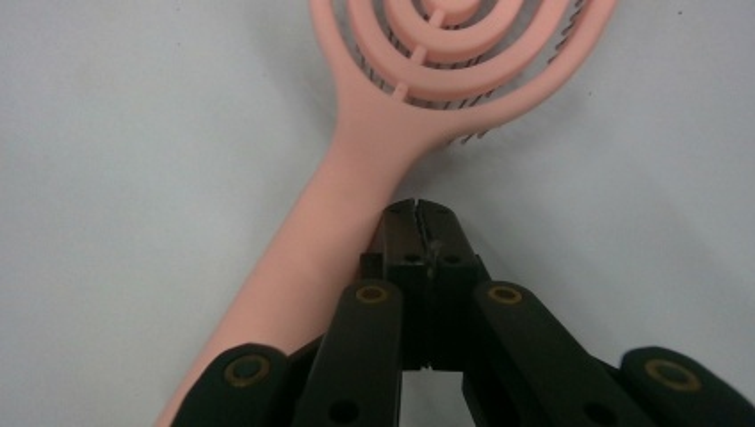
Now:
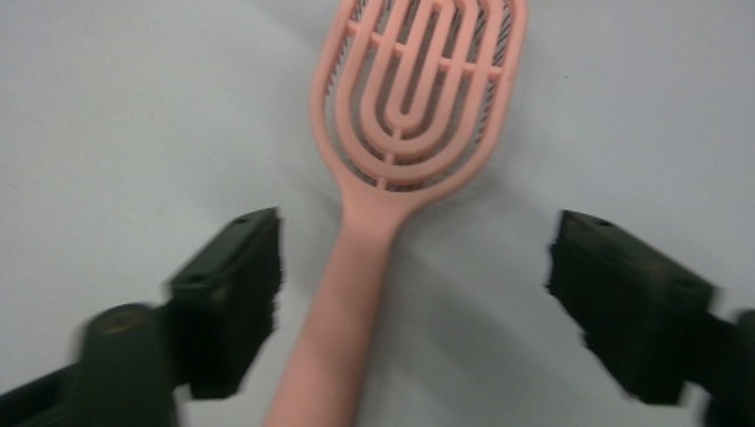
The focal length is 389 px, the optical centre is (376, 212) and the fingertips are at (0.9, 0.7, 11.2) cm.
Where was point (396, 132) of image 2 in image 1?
[435, 16]
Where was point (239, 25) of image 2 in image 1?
out of view
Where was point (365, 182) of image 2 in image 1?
[375, 84]
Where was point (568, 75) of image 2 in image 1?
[683, 11]
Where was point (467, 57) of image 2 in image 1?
out of view
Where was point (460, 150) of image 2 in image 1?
[527, 58]
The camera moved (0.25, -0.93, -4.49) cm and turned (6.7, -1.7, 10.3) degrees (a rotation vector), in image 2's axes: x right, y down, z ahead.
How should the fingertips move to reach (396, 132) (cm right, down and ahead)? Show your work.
In image 1: (435, 16)
Lens distortion: small
Corrected for the turn = (435, 16) rotated by (-6.7, 1.7, -10.3) degrees = (413, 61)
Disparity in y = 61 - 132 = -71 px
Pixels from centre = 61 - 212 = -151 px
Depth = (focal length · move down - pixels from centre · move ahead) / disparity = (389 · (-0.93) - (-151) · (-4.49)) / (-71) = (-361.77 - 677.99) / (-71) = -1039.76 / (-71) = 14.6 cm
Right of the camera = (x - centre x) · depth / focal length = (396 - 376) · 14.6 / 389 = 0.8 cm
Down from the camera = (y - centre y) · depth / focal length = (132 - 212) · 14.6 / 389 = -3.0 cm
From the fingertips = (right, down, depth) - fingertips = (0.8, -3.0, 14.6) - (0.9, 0.7, 11.2) = (-0.1, -3.7, 3.4) cm
Would the fingertips close on that exact spot? no
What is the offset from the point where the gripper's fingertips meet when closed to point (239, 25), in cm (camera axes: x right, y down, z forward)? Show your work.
In image 1: out of view, so can't triangulate
Depth by eye ≈ 18.1 cm
Right of the camera ≈ -6.5 cm
Down from the camera ≈ -8.8 cm
From the fingertips = (right, down, depth) - fingertips = (-6.5, -8.8, 18.1) - (0.9, 0.7, 11.2) = (-7.4, -9.5, 6.9) cm
Would the fingertips close on that exact spot? no
